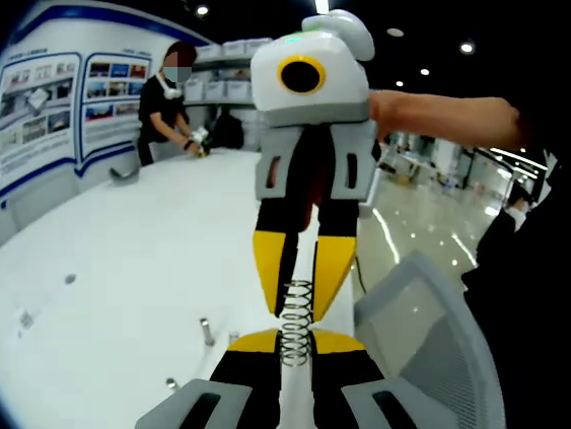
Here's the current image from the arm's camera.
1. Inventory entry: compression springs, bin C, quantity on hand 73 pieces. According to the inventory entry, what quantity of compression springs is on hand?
The inventory entry lists 73 pieces on hand.
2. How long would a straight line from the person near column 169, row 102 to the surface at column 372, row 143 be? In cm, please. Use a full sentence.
A straight line from the person near column 169, row 102 to the surface at column 372, row 143 would be 156.2 cm long.
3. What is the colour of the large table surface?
White.
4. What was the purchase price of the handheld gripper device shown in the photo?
The photo cannot show its price.
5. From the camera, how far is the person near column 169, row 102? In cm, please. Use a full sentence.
The estimated depth of the person near column 169, row 102 from the camera is 119.8 cm.
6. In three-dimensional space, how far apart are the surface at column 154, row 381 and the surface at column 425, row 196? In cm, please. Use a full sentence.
From the surface at column 154, row 381 to the surface at column 425, row 196 it is 556.4 cm.
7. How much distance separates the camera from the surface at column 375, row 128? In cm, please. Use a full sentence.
Seen from the camera, the surface at column 375, row 128 lies at a depth of 12.9 cm.
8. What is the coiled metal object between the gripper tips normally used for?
Storing mechanical energy or absorbing shock.
